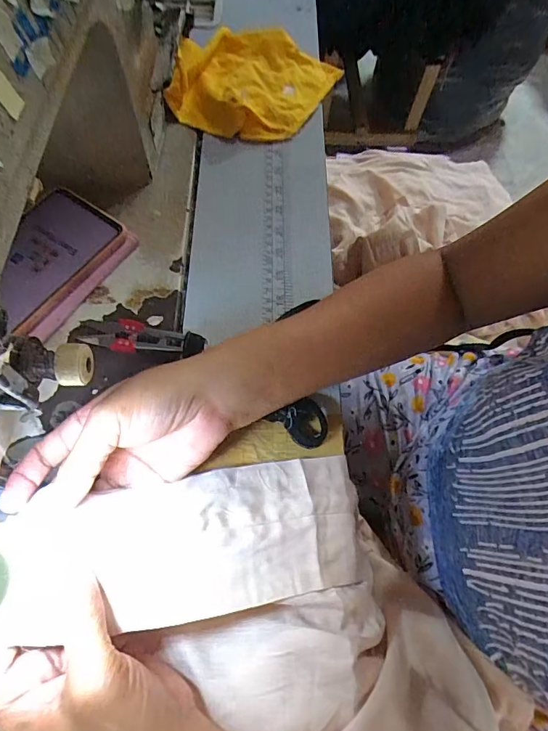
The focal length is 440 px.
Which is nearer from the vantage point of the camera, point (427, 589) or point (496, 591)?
point (496, 591)

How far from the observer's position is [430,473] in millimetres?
384

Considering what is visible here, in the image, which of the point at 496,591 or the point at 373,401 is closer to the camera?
the point at 496,591

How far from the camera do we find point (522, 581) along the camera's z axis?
0.803 ft

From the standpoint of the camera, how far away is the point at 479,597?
283mm

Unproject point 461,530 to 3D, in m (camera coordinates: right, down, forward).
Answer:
(0.129, 0.114, 0.306)

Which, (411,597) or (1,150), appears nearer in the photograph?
(1,150)

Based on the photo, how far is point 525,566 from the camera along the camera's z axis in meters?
0.24

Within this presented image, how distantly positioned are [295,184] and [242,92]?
0.374ft

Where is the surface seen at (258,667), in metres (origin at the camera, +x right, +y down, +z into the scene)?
(-0.009, 0.169, 0.247)

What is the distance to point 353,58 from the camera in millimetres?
1181

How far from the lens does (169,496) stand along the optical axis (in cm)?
26.4

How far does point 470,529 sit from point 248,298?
239 millimetres

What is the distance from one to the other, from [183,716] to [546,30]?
2.13 meters

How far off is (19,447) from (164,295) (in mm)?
156

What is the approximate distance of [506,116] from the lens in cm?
166.5

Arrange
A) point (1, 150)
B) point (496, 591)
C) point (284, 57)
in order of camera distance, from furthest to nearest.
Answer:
point (284, 57)
point (496, 591)
point (1, 150)

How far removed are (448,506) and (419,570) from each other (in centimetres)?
7.3

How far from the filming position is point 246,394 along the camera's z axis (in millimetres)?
261

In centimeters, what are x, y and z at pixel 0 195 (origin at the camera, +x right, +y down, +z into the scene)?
(-11.0, -6.8, 17.7)

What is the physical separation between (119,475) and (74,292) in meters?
0.16

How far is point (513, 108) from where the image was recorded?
1690 millimetres

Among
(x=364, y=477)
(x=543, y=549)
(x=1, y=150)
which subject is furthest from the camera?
(x=364, y=477)
